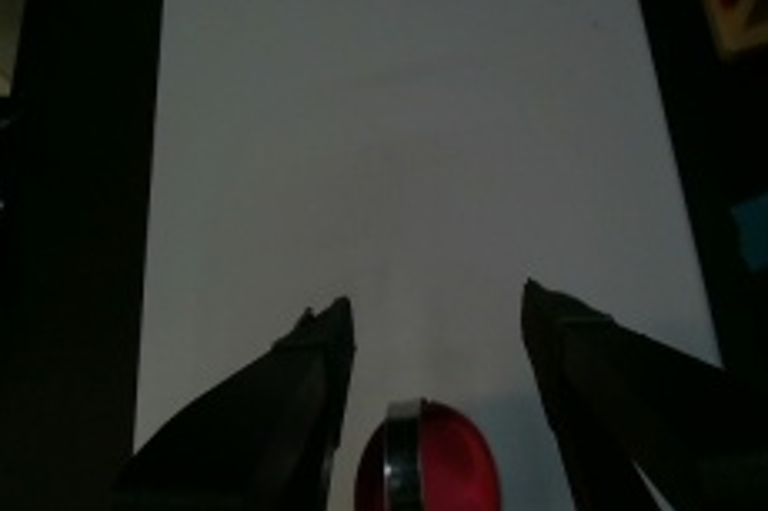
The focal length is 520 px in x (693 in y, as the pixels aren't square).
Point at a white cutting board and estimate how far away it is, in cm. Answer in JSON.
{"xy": [422, 121], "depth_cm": 25.8}
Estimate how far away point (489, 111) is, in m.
0.252
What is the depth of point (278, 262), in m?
0.255
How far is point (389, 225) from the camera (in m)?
0.247
